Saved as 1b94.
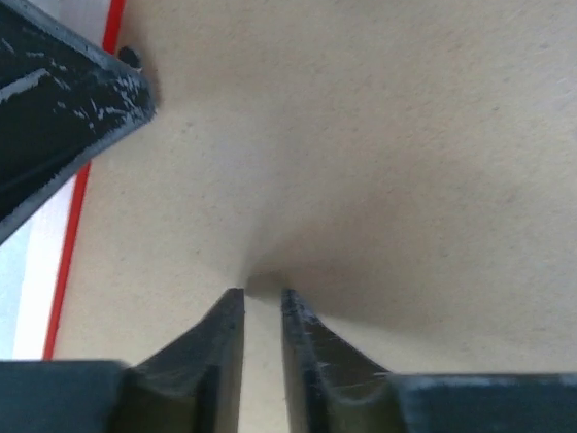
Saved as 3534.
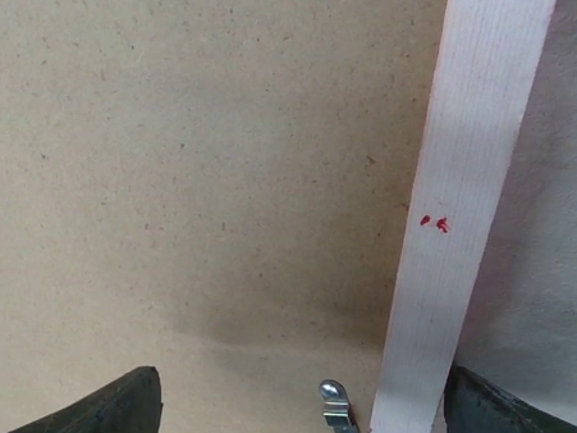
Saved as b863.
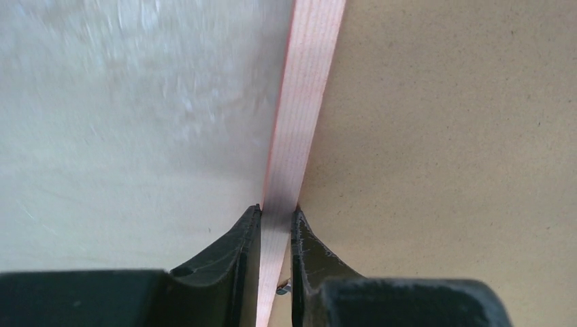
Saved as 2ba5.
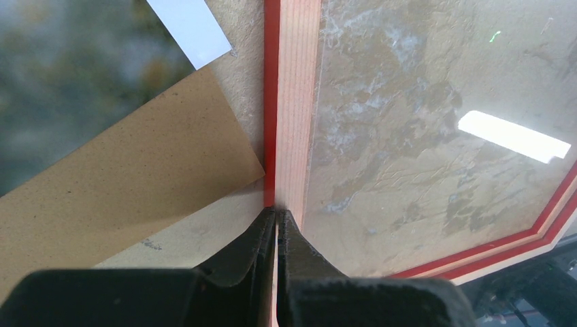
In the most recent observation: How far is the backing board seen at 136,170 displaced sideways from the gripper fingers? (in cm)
6.1 centimetres to the left

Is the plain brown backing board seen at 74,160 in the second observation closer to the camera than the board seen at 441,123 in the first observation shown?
no

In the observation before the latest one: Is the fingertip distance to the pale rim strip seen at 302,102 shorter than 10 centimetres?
yes

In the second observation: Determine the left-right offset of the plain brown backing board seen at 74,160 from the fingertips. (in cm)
6.2 centimetres to the left

